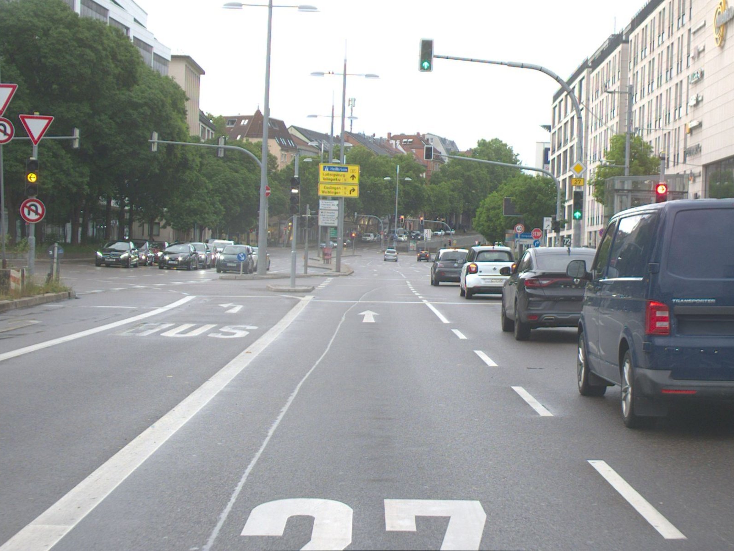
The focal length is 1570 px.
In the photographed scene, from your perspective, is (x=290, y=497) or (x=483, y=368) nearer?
(x=290, y=497)

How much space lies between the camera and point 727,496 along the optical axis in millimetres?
10053

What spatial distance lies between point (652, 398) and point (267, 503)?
4.37 meters

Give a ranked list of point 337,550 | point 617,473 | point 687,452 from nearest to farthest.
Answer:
1. point 337,550
2. point 617,473
3. point 687,452

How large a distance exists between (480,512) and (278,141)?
63346 mm

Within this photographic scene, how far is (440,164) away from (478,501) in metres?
67.6

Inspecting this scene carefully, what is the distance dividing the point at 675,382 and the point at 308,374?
7716 millimetres

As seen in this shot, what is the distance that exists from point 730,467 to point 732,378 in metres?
1.19

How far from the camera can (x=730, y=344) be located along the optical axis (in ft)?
41.0

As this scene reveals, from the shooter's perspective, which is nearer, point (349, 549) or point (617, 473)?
point (349, 549)

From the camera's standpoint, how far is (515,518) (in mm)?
9063

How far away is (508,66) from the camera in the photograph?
4874 centimetres

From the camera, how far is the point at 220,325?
30804mm

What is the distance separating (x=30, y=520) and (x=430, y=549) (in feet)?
7.46

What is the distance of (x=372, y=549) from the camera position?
26.5 feet

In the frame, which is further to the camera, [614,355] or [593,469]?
[614,355]

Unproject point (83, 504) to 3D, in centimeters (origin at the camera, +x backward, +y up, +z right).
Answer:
(-943, -136, -169)

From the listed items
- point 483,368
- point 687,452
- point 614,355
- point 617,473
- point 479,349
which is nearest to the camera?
point 617,473

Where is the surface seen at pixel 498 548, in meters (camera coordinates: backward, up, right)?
(-8.12, -1.40, 0.68)

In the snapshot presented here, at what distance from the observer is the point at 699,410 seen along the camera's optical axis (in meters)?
12.4

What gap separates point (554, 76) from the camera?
48.7m

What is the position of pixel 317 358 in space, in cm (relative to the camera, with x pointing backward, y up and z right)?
(-2215, -117, -70)

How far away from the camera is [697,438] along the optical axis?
12891 mm
